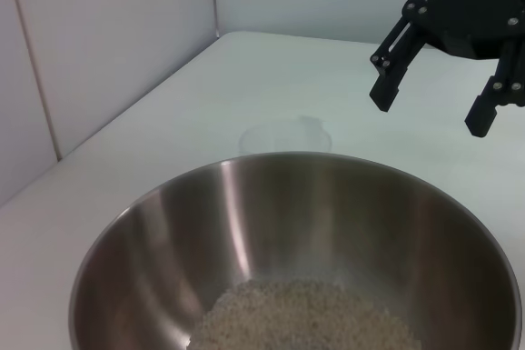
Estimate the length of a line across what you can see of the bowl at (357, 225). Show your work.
Actual span ≈ 21.4 cm
Opposite edges: (88, 253), (503, 253)
Span in pixels = 503 − 88 = 415 px
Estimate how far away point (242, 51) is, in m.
0.795
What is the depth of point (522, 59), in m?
0.335
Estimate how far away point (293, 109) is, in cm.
63.3
